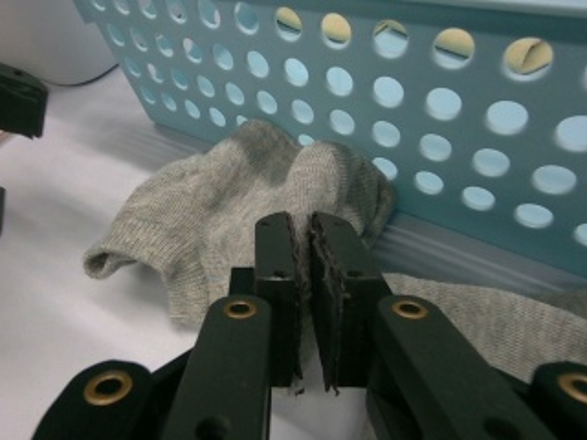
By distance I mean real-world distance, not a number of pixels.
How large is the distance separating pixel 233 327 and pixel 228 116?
11.8cm

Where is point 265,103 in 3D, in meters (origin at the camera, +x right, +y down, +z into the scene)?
(-0.010, -0.041, 0.140)

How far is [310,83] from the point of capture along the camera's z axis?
0.124m

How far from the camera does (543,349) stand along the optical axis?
3.34 inches

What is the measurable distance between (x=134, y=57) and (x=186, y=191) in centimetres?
8.3

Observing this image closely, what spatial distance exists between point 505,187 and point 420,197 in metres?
0.027

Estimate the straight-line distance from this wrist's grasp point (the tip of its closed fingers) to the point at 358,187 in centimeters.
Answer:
2.3

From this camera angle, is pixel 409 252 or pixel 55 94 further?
pixel 55 94

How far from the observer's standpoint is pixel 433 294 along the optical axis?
0.098m

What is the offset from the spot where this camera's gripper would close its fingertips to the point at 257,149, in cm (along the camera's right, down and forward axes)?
(-1.3, -3.0, 1.9)

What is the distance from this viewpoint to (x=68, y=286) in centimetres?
15.1

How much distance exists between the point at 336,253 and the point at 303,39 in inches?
2.63

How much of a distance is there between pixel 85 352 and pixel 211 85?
108mm

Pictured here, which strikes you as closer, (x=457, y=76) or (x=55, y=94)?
(x=457, y=76)

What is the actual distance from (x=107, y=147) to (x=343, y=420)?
0.171 meters

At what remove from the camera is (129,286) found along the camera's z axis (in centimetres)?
14.7

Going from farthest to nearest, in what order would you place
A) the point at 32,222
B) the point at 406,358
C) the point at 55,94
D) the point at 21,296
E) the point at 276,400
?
the point at 55,94, the point at 32,222, the point at 21,296, the point at 276,400, the point at 406,358

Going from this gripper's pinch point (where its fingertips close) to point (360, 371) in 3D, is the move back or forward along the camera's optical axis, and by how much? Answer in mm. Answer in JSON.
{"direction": "back", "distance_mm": 37}

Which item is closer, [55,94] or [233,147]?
[233,147]

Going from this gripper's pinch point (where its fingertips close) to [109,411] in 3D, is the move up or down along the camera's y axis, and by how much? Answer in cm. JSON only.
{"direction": "down", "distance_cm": 1.7}

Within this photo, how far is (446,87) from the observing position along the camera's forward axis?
10.1cm

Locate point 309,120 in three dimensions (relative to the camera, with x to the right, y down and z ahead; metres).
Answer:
(0.005, -0.034, 0.137)

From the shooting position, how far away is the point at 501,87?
94 millimetres

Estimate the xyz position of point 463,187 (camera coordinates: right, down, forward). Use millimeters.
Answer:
(51, -10, 124)

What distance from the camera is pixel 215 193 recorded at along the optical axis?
4.85 inches

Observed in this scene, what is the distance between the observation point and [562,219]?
113 millimetres

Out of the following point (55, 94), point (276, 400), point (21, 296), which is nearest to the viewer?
point (276, 400)
